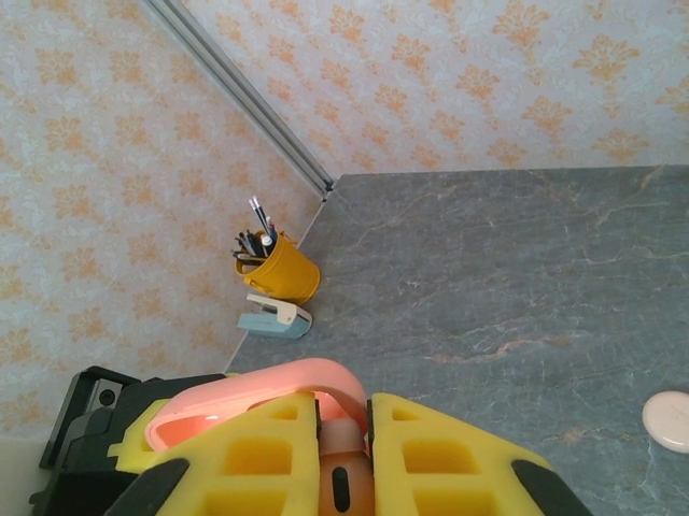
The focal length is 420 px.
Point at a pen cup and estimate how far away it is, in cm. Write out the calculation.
Pixel: (287, 276)
Opposite edges: (260, 290), (302, 254)
Size in pixels = √((302 − 260)² + (290 − 254)²) = 55 px
True size ≈ 9.0 cm
Depth = focal length × true size ÷ size in pixels = 420 × 9.0 ÷ 55 = 68.7 cm
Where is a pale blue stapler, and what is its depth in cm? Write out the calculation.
Pixel: (281, 319)
Opposite edges: (271, 337), (280, 301)
Size in pixels = √((280 − 271)² + (337 − 301)²) = 37 px
True size ≈ 6.0 cm
Depth = focal length × true size ÷ size in pixels = 420 × 6.0 ÷ 37 = 68.1 cm
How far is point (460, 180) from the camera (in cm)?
68.5
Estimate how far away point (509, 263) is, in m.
0.545
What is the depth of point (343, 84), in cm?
65.6
